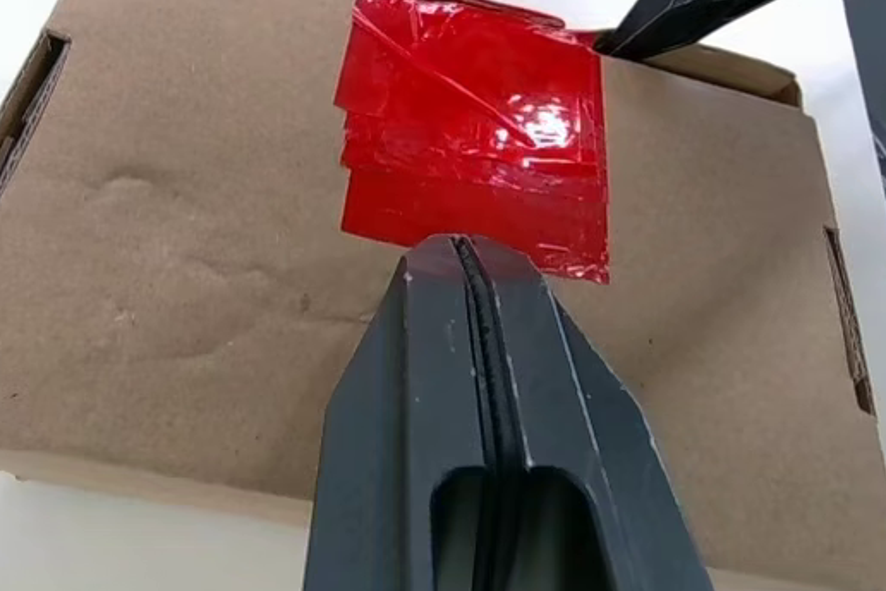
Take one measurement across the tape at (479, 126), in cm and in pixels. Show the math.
Physical size ≈ 5.0 cm
Edges: (336, 98), (605, 151)
Size in pixels = √((605 − 336)² + (151 − 98)²) = 274 px
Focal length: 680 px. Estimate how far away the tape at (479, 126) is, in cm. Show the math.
Distance = focal length × physical size ÷ size in pixels = 680 × 5.0 ÷ 274 = 12.4 cm
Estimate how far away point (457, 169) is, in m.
0.117
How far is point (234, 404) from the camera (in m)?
0.091
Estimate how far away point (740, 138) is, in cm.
13.2
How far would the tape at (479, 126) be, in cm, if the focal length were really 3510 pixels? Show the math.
Distance = focal length × physical size ÷ size in pixels = 3510 × 5.0 ÷ 274 = 64.1 cm
